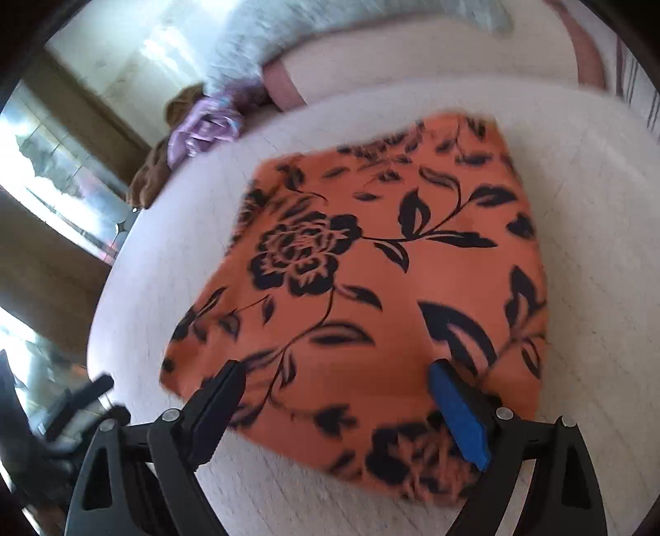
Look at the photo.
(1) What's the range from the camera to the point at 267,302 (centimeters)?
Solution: Estimated at 15.9 cm.
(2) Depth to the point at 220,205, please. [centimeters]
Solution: Around 37.2 cm.
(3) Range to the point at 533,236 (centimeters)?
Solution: The depth is 10.9 cm.
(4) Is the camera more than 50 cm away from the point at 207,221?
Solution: no
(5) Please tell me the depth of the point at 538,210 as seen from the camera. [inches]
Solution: That's 6.2 in.
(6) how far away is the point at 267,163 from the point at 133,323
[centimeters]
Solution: Approximately 38.0 cm.
